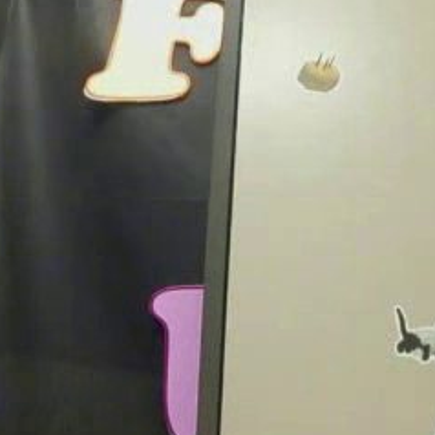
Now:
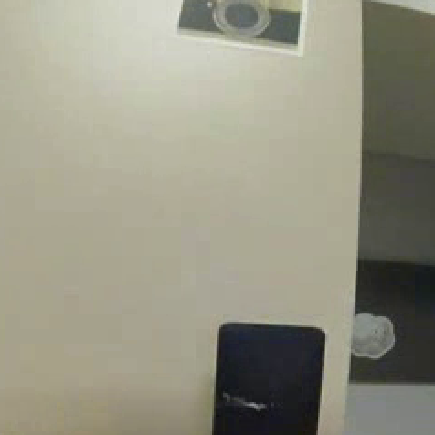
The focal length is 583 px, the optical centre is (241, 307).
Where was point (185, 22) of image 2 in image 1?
out of view
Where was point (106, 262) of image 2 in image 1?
out of view
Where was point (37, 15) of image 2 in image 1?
[388, 124]
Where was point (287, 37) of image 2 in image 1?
out of view
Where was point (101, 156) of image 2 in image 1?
[431, 194]
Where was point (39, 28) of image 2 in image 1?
[390, 131]
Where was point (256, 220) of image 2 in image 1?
out of view
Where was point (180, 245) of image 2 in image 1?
out of view
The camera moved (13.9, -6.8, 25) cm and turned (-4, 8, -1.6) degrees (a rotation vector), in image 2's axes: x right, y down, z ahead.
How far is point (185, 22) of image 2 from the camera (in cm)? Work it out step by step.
Same point in image 1: out of view, so can't triangulate
Depth by eye ≈ 19.5 cm
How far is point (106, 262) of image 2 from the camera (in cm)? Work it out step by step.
Same point in image 1: out of view, so can't triangulate
Depth by eye ≈ 18.9 cm
